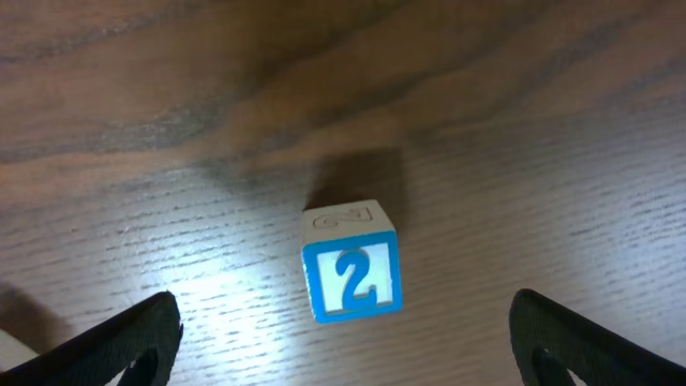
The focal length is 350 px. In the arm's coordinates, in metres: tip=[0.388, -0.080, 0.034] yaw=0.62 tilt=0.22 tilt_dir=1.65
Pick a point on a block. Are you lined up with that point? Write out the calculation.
Block: at (351, 263)
Going straight down, the gripper lands at: (333, 289)
Gap right in the picture ≈ 0.006 m
Gap up in the picture ≈ 0.010 m
Picture right, in the arm's axes = (cos(yaw), sin(yaw)) = (cos(0.62), sin(0.62)) = (0.814, 0.581)
Picture up, in the arm's axes = (-sin(yaw), cos(yaw)) = (-0.581, 0.814)
Move = gap right · picture right + gap up · picture up = 0.006 · (0.814, 0.581) + 0.010 · (-0.581, 0.814) = (-0.001, 0.012) m
Target = tip + move = (0.388, -0.080) + (-0.001, 0.012) = (0.387, -0.068) m
Distance to move = √((-0.001)² + 0.012²) = 0.012 m
Lined up (within 0.02 m)? 0.012 < 0.02, so yes
